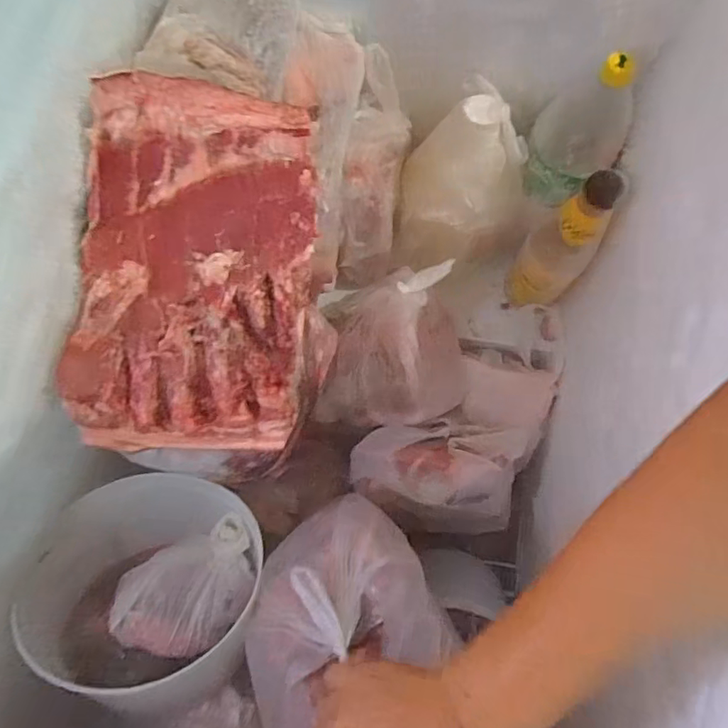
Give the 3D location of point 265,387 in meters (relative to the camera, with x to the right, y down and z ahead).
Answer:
(-0.083, 0.019, 0.446)

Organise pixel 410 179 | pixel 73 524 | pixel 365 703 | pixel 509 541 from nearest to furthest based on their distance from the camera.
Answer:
pixel 365 703 → pixel 73 524 → pixel 410 179 → pixel 509 541

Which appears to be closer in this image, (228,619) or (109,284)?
(109,284)

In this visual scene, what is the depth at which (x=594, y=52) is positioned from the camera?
54.4 cm

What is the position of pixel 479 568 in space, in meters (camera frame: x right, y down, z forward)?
(0.167, 0.296, 0.767)

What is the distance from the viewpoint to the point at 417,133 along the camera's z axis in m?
0.700

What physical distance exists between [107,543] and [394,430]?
34.0 cm

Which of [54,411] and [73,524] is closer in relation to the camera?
[54,411]

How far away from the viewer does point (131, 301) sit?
1.462 ft

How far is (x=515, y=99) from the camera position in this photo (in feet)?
2.012

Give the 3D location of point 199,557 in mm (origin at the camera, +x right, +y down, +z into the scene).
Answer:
(-169, 198, 542)

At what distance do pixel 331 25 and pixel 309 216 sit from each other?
256 mm

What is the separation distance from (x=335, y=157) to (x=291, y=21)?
129 mm

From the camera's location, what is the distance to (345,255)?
686 millimetres

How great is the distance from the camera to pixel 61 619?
0.502 m

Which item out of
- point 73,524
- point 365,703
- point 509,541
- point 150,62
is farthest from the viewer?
point 509,541

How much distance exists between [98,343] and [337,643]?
30.8cm

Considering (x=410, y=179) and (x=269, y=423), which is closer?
(x=269, y=423)

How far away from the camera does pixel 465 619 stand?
62.1 centimetres

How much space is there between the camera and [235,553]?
1.765 ft

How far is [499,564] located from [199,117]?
683 mm

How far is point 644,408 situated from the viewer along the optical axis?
500 mm

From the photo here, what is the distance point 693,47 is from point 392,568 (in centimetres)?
55.3
